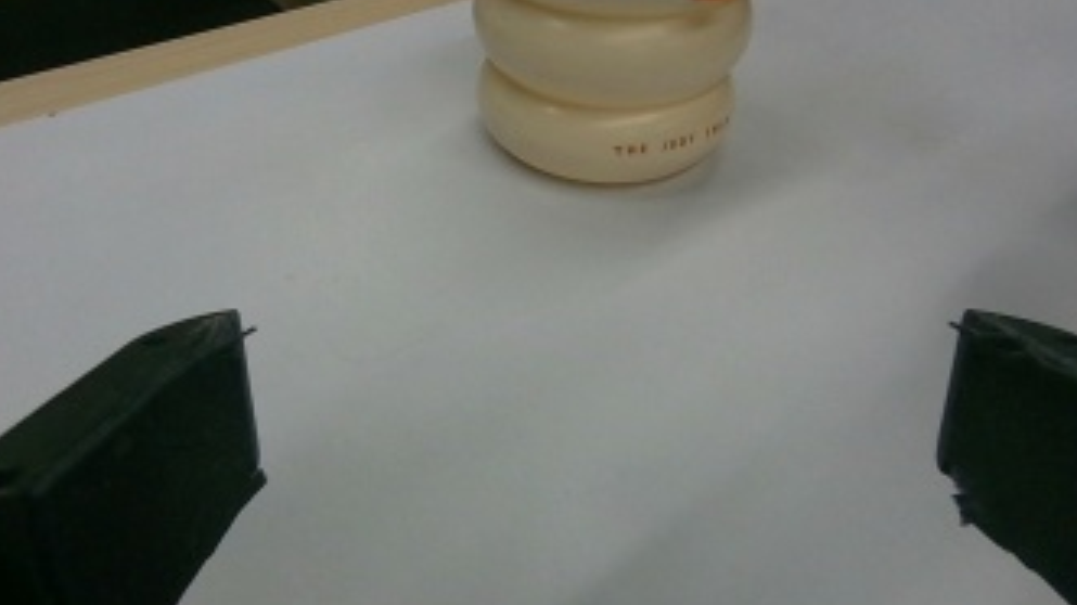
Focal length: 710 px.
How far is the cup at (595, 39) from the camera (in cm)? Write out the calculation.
True span ≈ 9.7 cm
Edge pixels: (479, 39), (749, 39)
Span in pixels = 749 - 479 = 270 px
Depth = focal length * true span / span in pixels = 710 * 9.7 / 270 = 25.5 cm
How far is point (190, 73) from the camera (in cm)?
35.9
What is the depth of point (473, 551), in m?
0.170
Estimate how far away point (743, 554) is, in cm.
17.0
